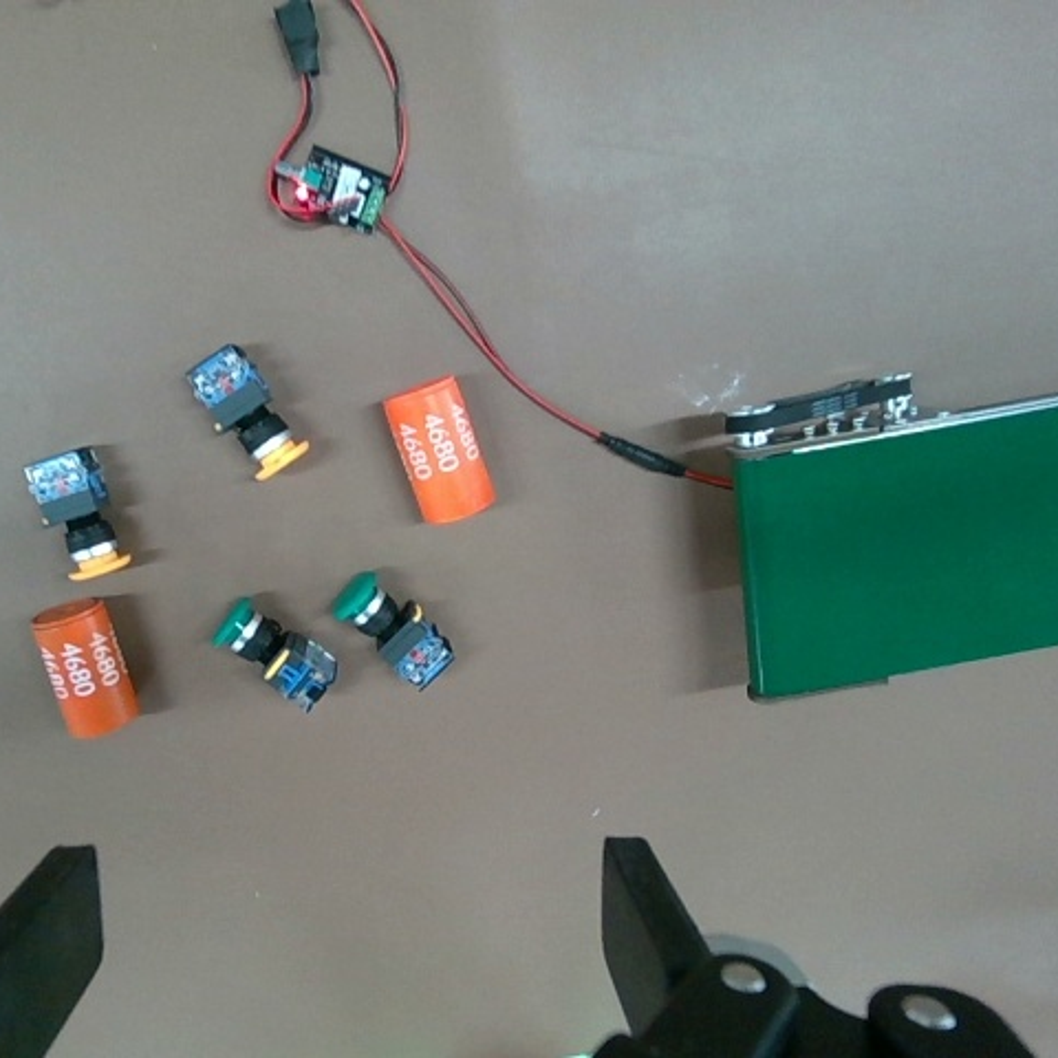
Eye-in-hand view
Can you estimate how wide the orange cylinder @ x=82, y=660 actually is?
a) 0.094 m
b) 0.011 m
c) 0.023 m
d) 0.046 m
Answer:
d) 0.046 m
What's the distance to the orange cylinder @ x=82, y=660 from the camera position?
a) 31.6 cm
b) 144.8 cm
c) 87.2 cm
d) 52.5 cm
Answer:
d) 52.5 cm
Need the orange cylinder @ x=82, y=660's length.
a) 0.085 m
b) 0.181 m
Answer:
a) 0.085 m
